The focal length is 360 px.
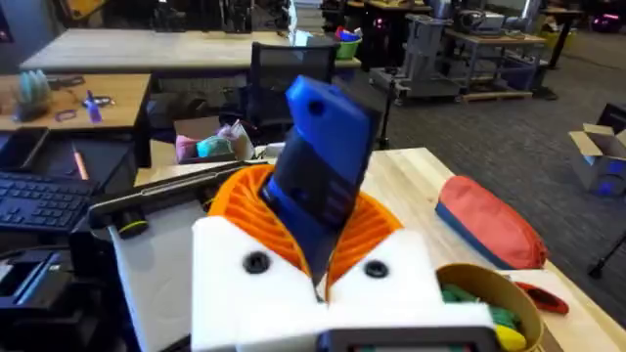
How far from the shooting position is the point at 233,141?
1.08 m

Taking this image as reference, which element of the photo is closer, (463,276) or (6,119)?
(463,276)

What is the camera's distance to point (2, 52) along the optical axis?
1.97 m

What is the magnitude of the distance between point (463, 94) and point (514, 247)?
4.21 m

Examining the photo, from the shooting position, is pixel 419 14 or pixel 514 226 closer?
pixel 514 226

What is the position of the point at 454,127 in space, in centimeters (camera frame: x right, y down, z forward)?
(141.3, -44.8, 369.0)

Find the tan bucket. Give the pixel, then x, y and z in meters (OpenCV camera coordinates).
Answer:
(494, 292), at (0.247, 0.170, 0.498)

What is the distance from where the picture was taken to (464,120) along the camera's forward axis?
3872mm

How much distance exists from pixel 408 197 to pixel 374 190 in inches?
3.12

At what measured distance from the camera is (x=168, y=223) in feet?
0.90

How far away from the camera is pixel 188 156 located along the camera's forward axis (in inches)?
38.77

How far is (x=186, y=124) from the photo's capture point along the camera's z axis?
1.17 meters

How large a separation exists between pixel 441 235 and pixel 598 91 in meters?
6.04

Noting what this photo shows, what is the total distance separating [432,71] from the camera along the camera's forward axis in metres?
4.33

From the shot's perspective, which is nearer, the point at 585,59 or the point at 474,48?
the point at 474,48

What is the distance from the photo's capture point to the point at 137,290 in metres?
0.26

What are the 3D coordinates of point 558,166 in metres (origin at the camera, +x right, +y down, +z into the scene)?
(2.100, -0.037, 3.104)

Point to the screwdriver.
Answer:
[321, 176]

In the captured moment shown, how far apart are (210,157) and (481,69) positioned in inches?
185.60
